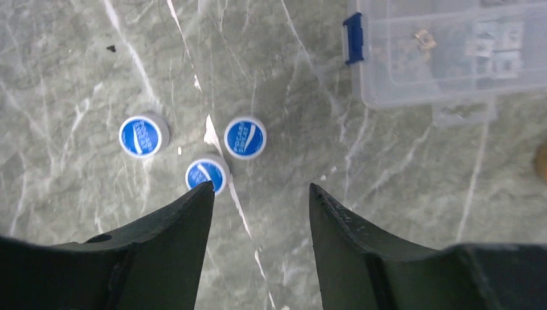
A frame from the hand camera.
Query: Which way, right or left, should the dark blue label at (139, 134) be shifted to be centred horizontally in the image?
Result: right
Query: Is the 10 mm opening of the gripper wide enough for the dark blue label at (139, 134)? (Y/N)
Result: N
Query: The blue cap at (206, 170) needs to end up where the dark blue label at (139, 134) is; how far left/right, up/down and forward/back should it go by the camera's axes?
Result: left 43 mm, up 25 mm, back 8 mm
